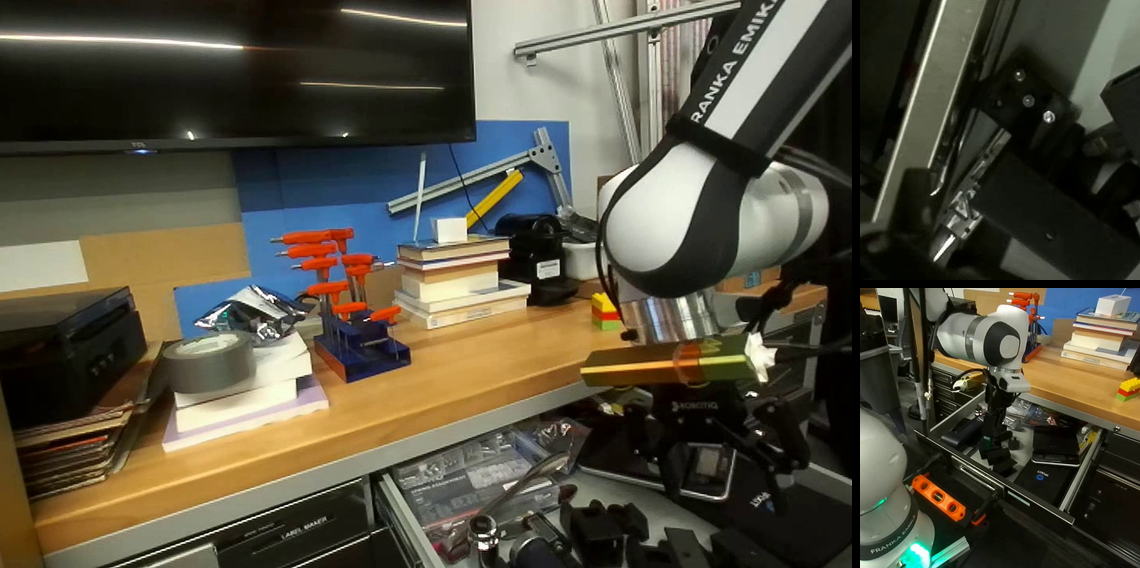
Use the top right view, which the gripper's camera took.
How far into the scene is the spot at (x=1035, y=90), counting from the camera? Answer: The camera is 25.8 centimeters from the spot at (x=1035, y=90).
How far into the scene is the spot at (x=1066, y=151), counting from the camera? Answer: The camera is 26.2 centimeters from the spot at (x=1066, y=151).
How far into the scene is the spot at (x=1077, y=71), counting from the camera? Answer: The camera is 27.4 centimeters from the spot at (x=1077, y=71).
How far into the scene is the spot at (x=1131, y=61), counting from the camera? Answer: The camera is 26.6 centimeters from the spot at (x=1131, y=61).
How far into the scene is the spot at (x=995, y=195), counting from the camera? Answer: The camera is 25.2 centimeters from the spot at (x=995, y=195).
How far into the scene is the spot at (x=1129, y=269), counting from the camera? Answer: The camera is 24.6 centimeters from the spot at (x=1129, y=269).
